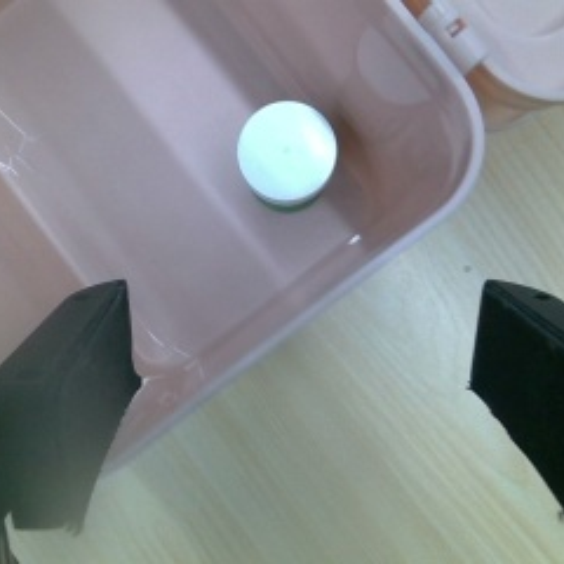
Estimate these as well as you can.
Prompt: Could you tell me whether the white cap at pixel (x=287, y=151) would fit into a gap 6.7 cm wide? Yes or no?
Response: Yes.

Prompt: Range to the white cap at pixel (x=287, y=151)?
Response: It's about 20.5 cm away.

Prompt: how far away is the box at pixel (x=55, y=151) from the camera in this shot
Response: I'd estimate 26.6 cm.

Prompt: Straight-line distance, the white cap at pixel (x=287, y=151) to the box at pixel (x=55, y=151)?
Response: Estimated: 13.3 cm.

